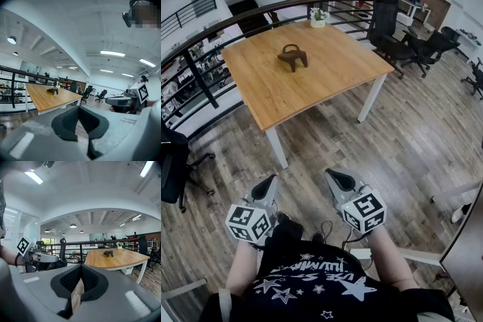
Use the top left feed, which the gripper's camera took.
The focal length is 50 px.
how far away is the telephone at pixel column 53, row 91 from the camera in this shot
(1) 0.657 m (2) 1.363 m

(1)

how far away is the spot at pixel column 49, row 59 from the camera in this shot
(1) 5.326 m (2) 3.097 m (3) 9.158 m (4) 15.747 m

(1)

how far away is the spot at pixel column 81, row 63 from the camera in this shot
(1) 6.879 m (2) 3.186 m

(2)

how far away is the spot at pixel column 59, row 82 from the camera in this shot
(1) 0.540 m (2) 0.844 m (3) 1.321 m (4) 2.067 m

(3)

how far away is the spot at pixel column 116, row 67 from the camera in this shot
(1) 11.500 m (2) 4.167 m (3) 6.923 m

(2)

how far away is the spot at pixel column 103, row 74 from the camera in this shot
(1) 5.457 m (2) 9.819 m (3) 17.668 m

(1)

